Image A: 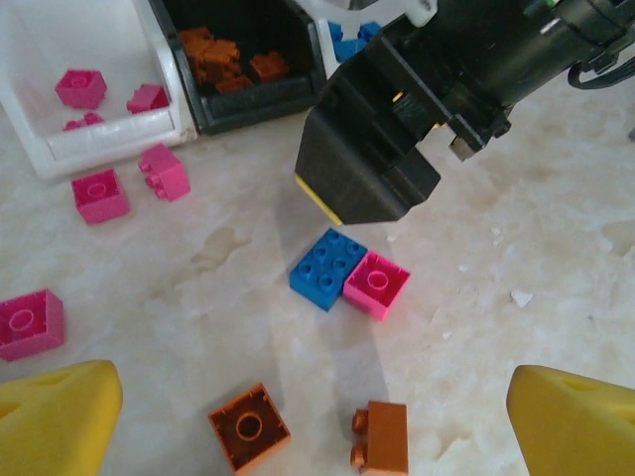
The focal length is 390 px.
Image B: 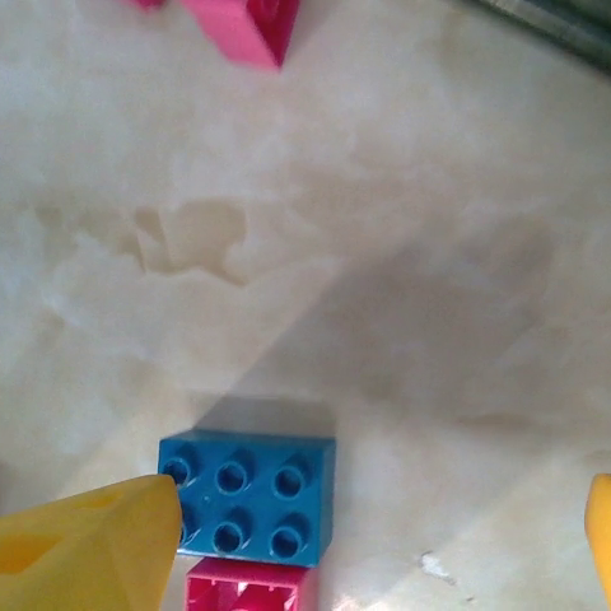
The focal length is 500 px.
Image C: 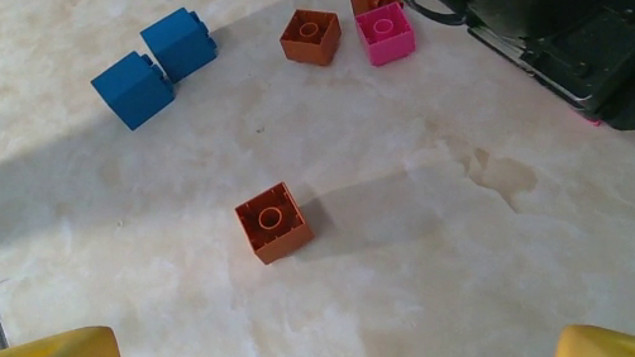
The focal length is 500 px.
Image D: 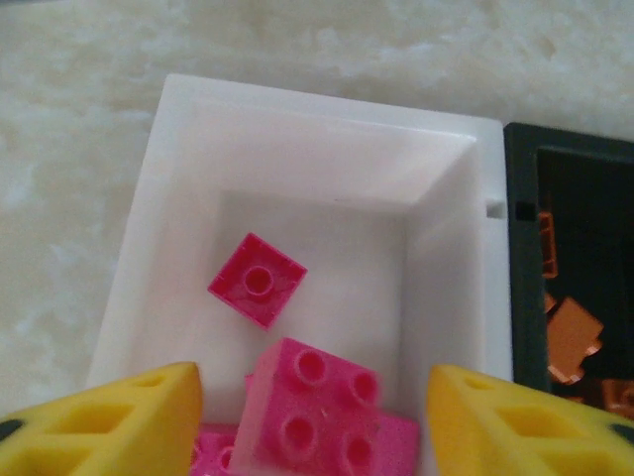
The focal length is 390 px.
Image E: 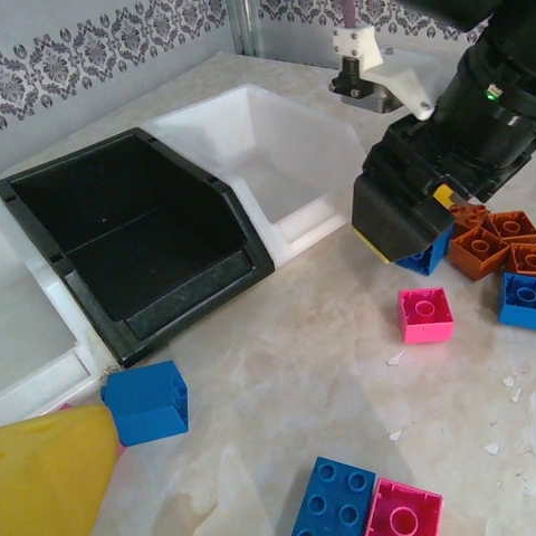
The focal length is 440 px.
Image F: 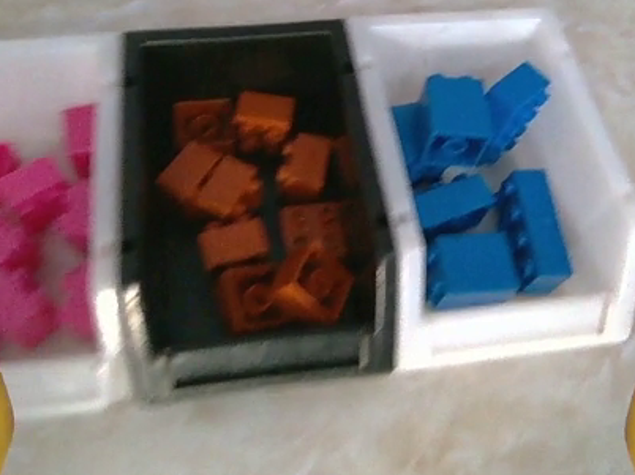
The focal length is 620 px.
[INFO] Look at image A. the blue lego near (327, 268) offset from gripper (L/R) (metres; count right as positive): 0.009
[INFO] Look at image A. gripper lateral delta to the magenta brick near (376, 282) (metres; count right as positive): 0.040
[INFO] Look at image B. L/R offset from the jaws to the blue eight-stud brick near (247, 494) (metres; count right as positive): -0.037
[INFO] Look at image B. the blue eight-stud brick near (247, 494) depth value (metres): 0.137
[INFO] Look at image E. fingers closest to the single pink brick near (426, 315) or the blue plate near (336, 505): blue plate
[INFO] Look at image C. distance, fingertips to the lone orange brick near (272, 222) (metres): 0.191
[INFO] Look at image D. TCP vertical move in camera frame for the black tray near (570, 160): up
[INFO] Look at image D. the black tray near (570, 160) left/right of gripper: right
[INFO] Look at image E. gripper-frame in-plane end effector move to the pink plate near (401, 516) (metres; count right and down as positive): (0.033, 0.123)
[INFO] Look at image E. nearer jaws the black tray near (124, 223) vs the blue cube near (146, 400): blue cube
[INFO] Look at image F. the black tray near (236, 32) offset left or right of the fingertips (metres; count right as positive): -0.044
